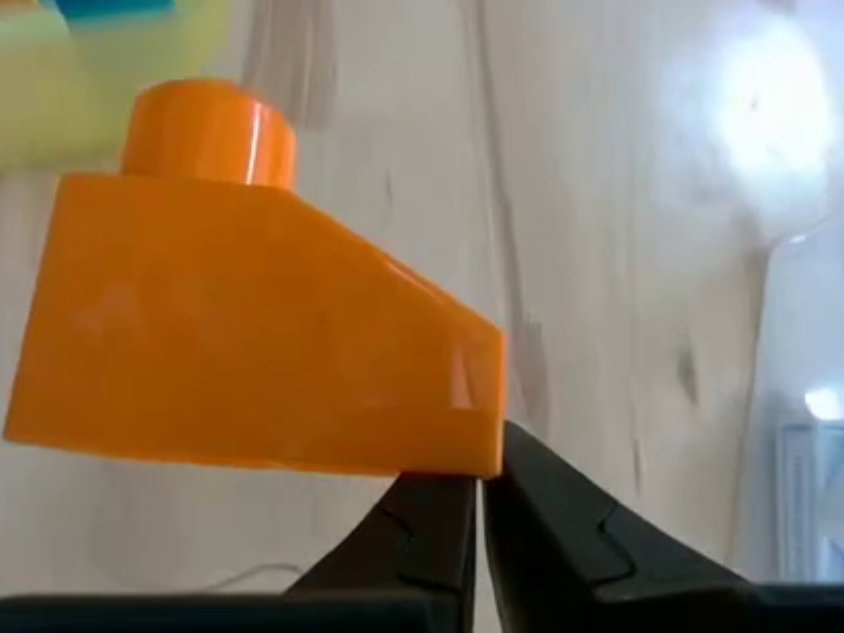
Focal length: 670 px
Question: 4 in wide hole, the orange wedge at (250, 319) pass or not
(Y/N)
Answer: Y

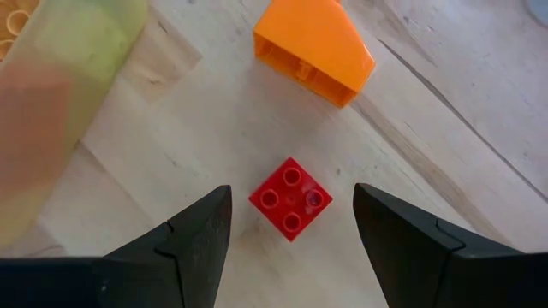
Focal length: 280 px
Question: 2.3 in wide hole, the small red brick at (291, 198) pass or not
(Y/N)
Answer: Y

